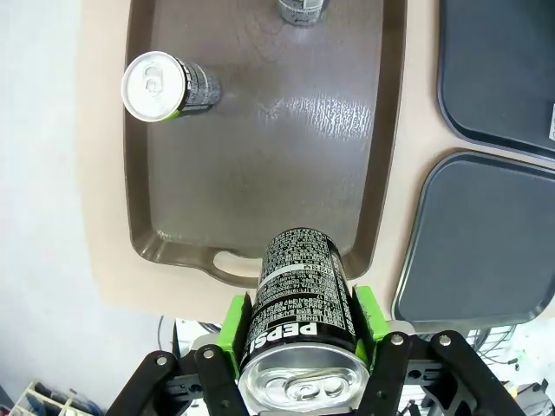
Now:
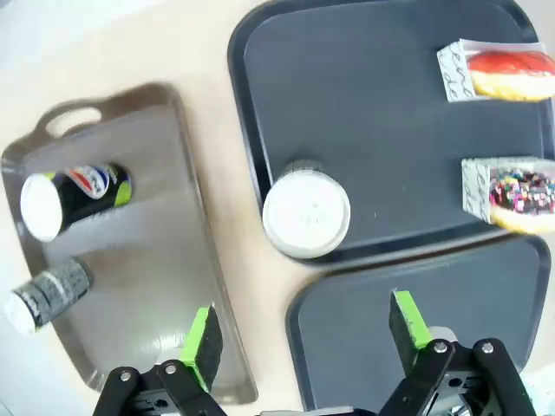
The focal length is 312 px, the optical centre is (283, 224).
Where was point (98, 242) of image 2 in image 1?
[249, 57]
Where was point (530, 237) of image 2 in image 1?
out of view
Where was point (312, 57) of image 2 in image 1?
out of view
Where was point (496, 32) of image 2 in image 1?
out of view
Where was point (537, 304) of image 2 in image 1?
out of view
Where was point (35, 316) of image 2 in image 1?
[187, 89]
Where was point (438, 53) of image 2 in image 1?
out of view
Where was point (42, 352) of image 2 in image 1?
[72, 205]
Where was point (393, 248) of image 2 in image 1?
[507, 146]
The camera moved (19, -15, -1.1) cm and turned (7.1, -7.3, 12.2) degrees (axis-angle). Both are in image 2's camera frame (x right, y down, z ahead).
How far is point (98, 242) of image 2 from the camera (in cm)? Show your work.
Match in image 1: (249, 57)
Lens distortion: too large to triangulate
Depth by eye ≈ 32.6 cm
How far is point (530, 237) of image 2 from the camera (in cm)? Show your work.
Match in image 1: out of view, so can't triangulate
Depth by eye ≈ 29.7 cm
